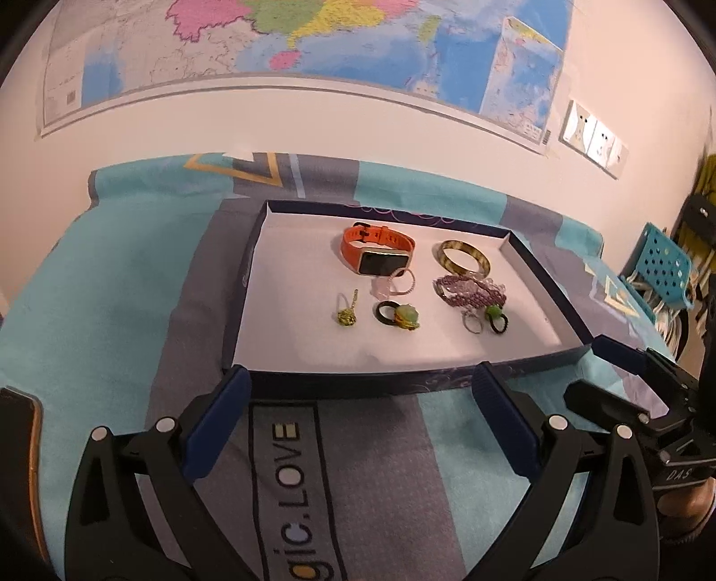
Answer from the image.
Question: Would light from a torch held at the green bead near column 496, row 313 have to travel right or left across the picture to reach the yellow-green charm?
Answer: left

Question: Suppose someone mistakenly exchanged the positions of the green bead near column 496, row 313 and the orange smartwatch. Would the green bead near column 496, row 313 end up on the right or left of the orange smartwatch from this camera's view?
Answer: left

